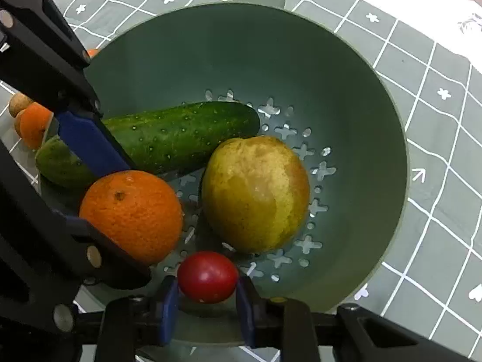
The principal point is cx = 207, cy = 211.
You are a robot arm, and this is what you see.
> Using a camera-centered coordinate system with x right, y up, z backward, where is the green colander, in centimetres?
(7.3, 7.4, -20.4)
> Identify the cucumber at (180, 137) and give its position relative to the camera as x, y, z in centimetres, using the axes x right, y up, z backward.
(-1.5, 3.8, -18.0)
